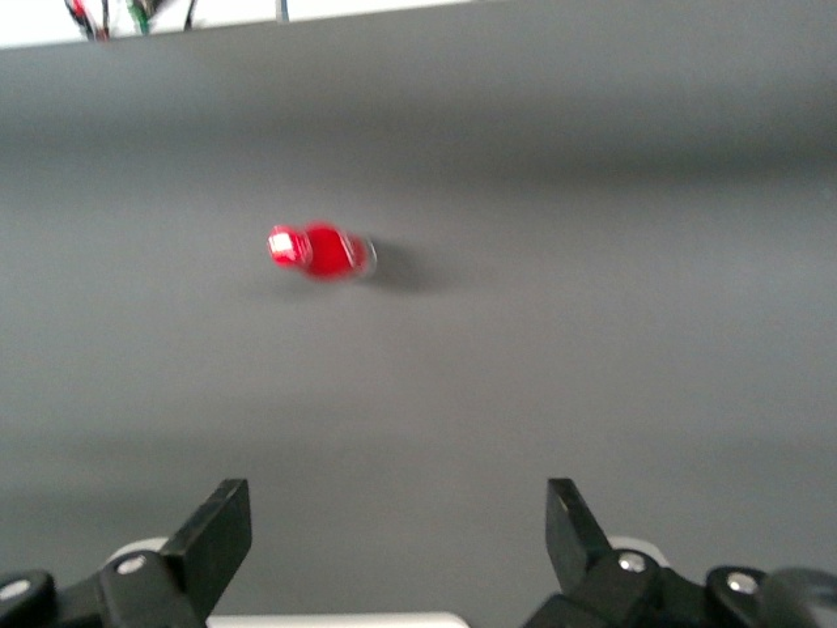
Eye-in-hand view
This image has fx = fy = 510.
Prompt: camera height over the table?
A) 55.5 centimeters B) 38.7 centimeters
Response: A) 55.5 centimeters

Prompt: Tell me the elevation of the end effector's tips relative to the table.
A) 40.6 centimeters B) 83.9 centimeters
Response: A) 40.6 centimeters

